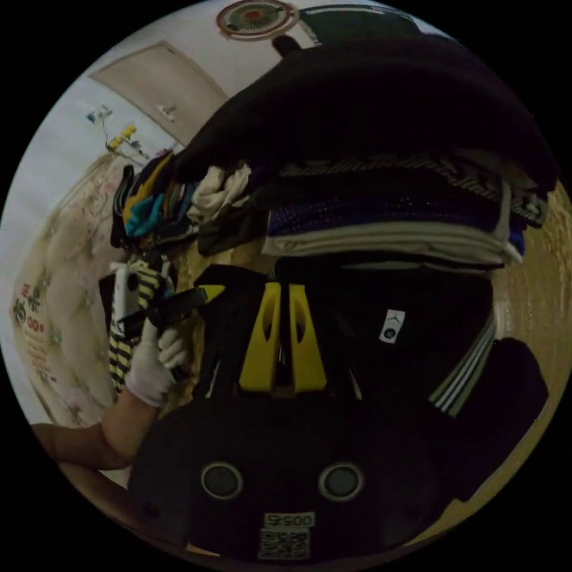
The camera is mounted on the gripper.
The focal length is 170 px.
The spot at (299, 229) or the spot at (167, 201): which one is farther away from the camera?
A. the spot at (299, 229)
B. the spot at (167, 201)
B
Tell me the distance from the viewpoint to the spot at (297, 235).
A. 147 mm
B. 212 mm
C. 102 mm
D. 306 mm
A
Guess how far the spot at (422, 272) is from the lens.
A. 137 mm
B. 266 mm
A
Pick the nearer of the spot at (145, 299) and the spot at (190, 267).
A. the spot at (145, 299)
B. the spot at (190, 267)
A
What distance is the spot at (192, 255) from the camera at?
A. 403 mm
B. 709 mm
A
